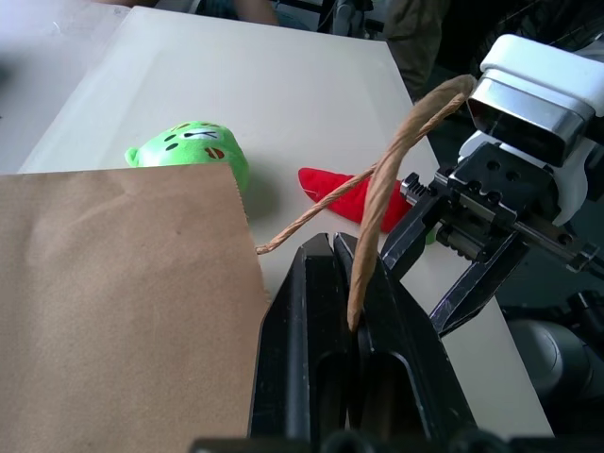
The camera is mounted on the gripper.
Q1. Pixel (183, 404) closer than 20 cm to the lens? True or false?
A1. True

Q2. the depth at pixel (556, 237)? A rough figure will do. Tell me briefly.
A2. Maybe 14 cm.

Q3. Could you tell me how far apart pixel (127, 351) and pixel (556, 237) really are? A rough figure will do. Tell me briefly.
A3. approx 16 cm

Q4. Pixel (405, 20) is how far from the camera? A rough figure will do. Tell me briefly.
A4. About 98 cm from the camera.

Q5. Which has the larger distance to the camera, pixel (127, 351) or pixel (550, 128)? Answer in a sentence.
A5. It's pixel (550, 128).

